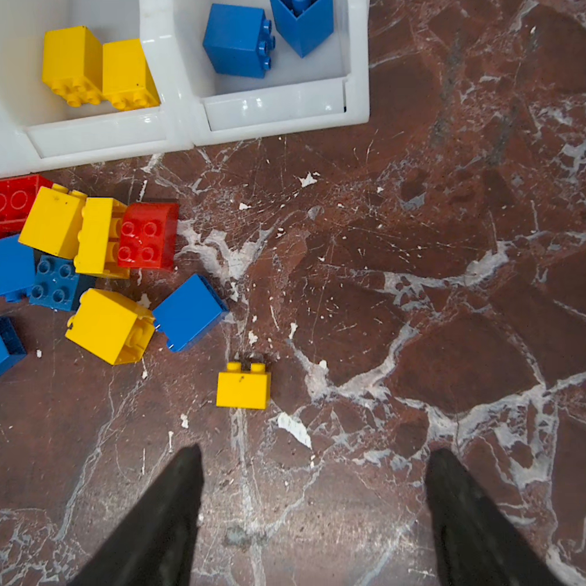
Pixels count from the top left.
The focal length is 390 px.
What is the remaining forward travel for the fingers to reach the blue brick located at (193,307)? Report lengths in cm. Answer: About 15.3 cm.
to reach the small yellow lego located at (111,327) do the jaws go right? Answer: No.
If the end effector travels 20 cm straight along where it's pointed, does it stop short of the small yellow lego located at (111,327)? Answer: No.
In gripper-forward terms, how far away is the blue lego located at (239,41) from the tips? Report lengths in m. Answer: Approximately 0.237 m.
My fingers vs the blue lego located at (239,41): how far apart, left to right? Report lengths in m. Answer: Maybe 0.045 m left.
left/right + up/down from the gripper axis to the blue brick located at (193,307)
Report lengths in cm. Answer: Aligning the claw with the blue brick located at (193,307) in the end effector's frame takes 7.5 cm left and 6.7 cm down.
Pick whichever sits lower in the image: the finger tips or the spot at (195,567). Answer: The spot at (195,567) is lower in the image.
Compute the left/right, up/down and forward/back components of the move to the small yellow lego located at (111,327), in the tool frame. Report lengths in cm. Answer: In the end effector's own frame, reaching the small yellow lego located at (111,327) takes a move of 12.2 cm left, 7.0 cm down and 13.7 cm forward.
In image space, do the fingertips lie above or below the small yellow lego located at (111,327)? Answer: In the image, the fingertips are below the small yellow lego located at (111,327).
